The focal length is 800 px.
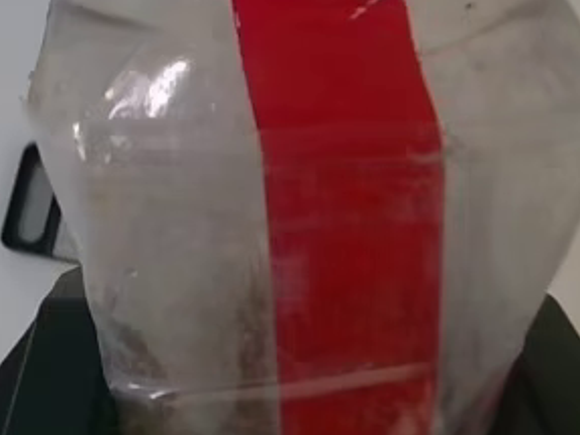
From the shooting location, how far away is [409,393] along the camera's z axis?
0.063 meters

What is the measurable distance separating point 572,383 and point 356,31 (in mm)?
34

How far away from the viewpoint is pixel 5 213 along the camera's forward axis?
1.850 feet

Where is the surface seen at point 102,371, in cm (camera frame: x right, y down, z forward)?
(-1.6, 1.3, 6.7)

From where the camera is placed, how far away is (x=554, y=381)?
6.8 cm

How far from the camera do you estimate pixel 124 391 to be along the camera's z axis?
0.216 feet

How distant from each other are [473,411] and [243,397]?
20 mm

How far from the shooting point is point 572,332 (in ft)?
0.238

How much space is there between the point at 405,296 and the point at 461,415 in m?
0.014

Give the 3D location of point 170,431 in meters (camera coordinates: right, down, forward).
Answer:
(-0.010, 0.018, 0.066)

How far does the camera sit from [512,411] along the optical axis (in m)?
0.069

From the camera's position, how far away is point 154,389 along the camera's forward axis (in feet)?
0.212

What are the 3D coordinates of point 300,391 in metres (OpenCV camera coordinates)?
(0.001, 0.013, 0.062)

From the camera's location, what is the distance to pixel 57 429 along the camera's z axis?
61mm

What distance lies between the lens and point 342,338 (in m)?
0.060
